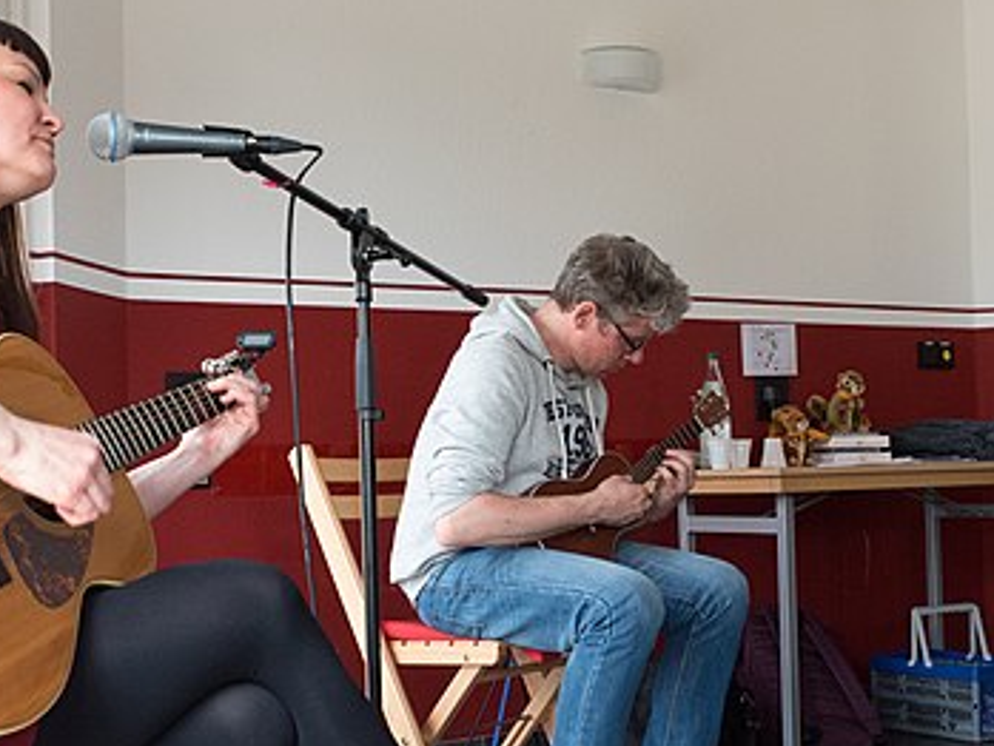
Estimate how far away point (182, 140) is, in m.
1.784
